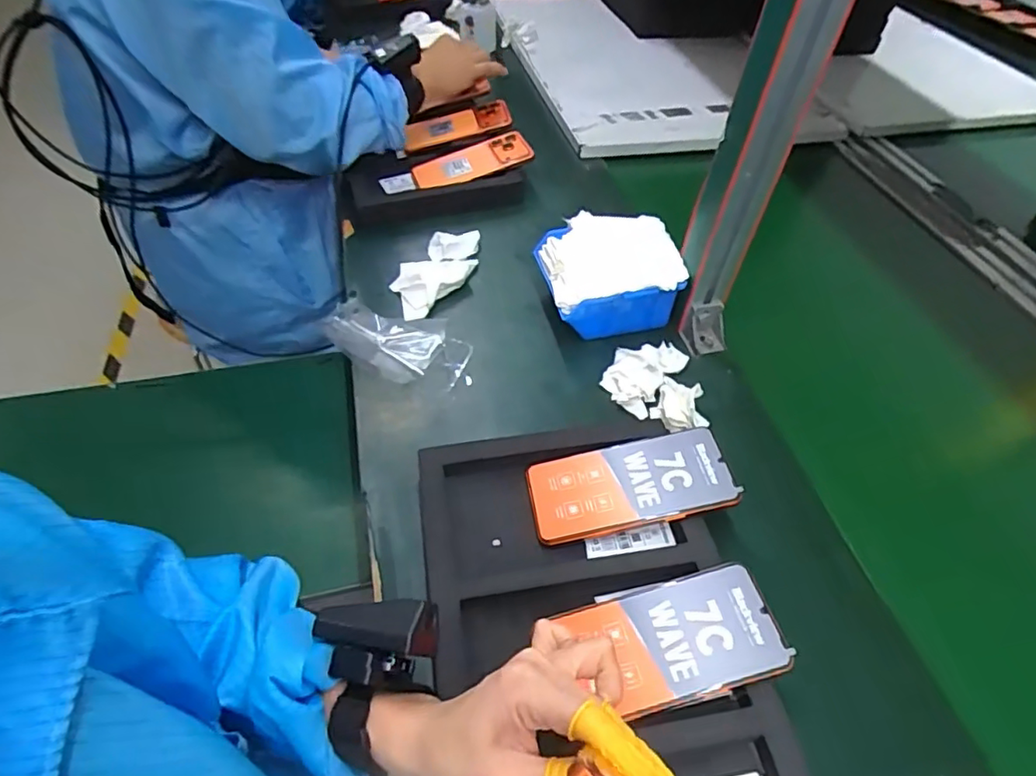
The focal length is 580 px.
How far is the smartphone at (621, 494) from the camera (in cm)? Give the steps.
Edge pixels: (531, 507), (726, 464)
Real size across the line of sight ~ 16.7 cm
Size in the image = sqrt((726 - 531)**2 + (507 - 464)**2) = 200 px
Distance from the camera = focal length * real size / size in the image = 580 * 16.7 / 200 = 48.4 cm
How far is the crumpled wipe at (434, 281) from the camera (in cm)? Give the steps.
Edge pixels: (401, 304), (479, 231)
Real size across the line of sight ~ 12.8 cm
Size in the image = sqrt((479 - 401)**2 + (304 - 231)**2) = 107 px
Distance from the camera = focal length * real size / size in the image = 580 * 12.8 / 107 = 69.4 cm
